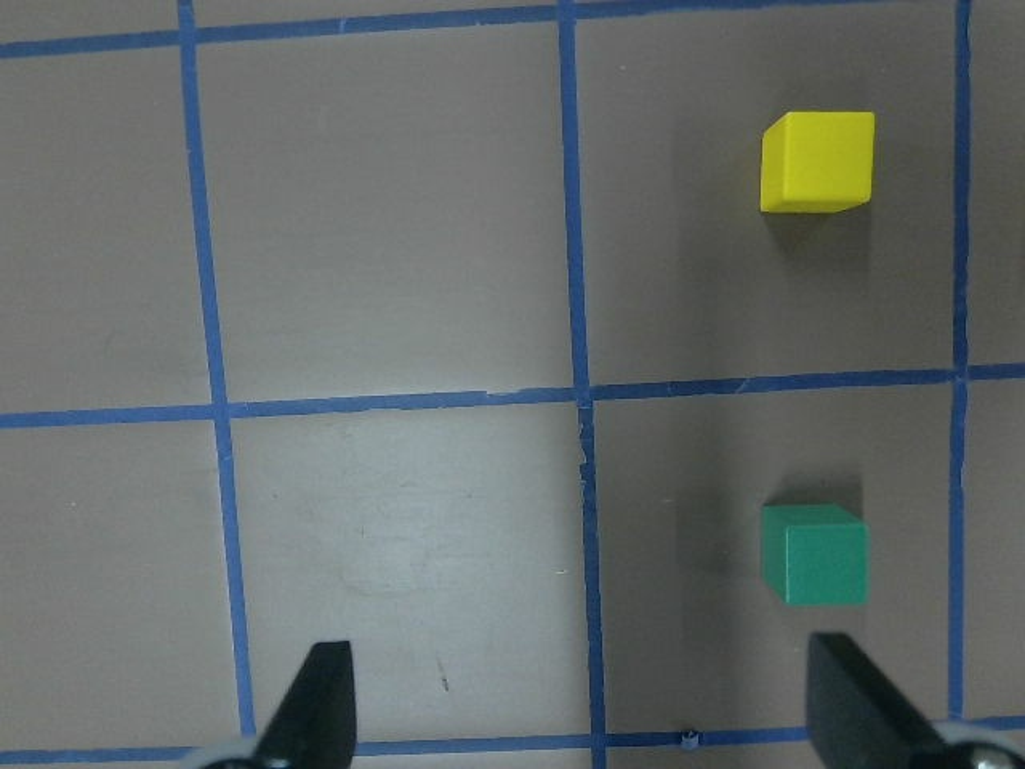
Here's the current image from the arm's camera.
Input: gripper aperture needed for the yellow cube, in cm? No need to be exact. Don't use digits.
Output: six centimetres
Input: How far should the jaws open to grab the green block, in cm? No need to be exact. Don't use digits.
Output: six centimetres
Input: For this image, determine the depth of the green block. Use cm. No need to be exact. Don't use digits.
Output: forty-four centimetres
